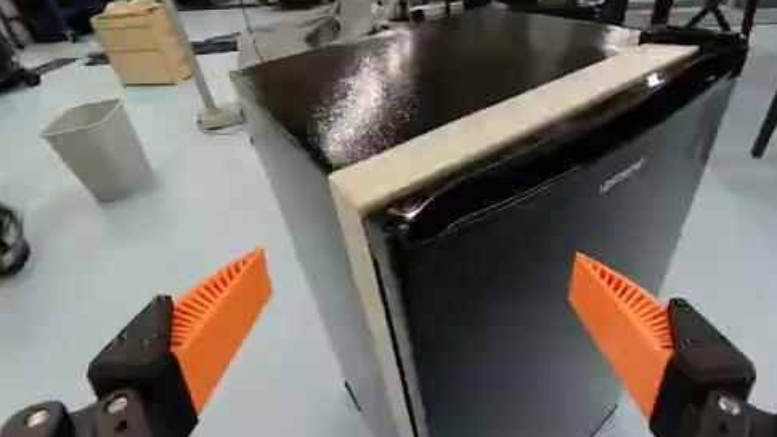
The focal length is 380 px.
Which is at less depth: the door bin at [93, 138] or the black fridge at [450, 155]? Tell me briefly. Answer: The black fridge.
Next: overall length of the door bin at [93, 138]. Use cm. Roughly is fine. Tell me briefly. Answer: 41 cm.
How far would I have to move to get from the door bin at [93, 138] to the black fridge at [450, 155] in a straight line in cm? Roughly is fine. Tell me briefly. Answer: Best guess: 179 cm.
